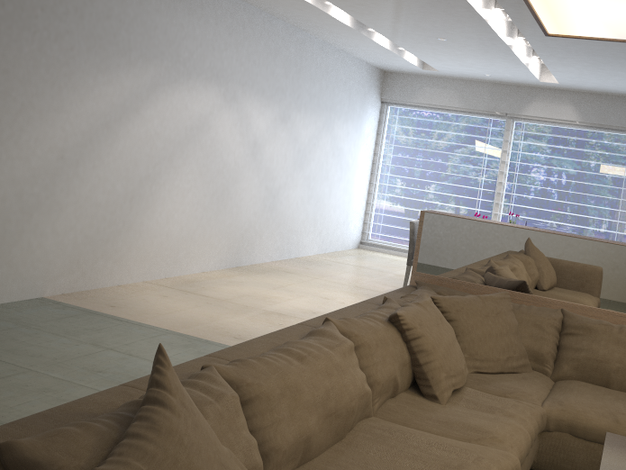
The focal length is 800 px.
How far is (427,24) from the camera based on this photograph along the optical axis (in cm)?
689

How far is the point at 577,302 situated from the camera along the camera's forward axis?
12.8 ft

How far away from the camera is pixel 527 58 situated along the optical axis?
27.7 feet

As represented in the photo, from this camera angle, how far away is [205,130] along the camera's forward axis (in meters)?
6.94

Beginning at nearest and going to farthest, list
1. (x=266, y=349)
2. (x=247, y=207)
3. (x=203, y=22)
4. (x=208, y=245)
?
1. (x=266, y=349)
2. (x=203, y=22)
3. (x=208, y=245)
4. (x=247, y=207)

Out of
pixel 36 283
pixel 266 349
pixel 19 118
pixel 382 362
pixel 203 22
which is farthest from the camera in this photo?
pixel 203 22

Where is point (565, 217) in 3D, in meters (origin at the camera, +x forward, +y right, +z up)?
(10.25, 3.26, 0.23)

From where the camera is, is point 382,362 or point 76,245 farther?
point 76,245

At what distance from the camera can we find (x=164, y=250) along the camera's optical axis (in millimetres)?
6710

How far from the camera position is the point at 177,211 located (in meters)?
6.78

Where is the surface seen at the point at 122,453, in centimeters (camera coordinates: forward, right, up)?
(145, -33, -38)

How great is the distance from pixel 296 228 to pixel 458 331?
5740mm

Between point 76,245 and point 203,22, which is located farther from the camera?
point 203,22

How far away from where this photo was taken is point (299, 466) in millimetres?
2177

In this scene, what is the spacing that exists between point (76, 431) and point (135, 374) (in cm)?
264

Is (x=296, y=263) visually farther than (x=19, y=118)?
Yes

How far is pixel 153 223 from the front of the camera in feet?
21.3

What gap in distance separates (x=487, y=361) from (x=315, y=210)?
619 centimetres

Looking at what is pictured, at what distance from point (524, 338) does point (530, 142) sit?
7.06 m

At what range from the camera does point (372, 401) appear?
8.98 ft

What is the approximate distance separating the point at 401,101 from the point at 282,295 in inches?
196

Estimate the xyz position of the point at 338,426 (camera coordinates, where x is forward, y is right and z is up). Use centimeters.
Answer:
(235, 7, -54)

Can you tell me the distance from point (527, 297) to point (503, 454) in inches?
62.4
